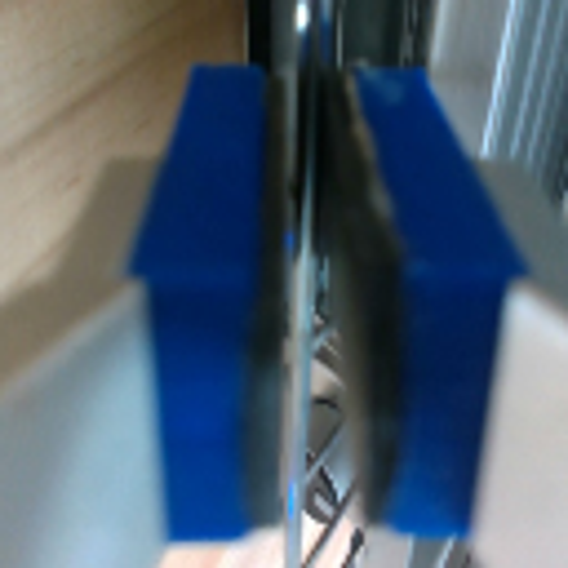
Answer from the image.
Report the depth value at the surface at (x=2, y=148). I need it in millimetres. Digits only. 150
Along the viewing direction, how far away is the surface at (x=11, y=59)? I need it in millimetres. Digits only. 147
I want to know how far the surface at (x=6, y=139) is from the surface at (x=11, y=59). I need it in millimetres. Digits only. 16
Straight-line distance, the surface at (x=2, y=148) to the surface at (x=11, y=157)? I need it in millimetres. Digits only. 3
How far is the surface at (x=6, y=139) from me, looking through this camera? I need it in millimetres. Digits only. 150
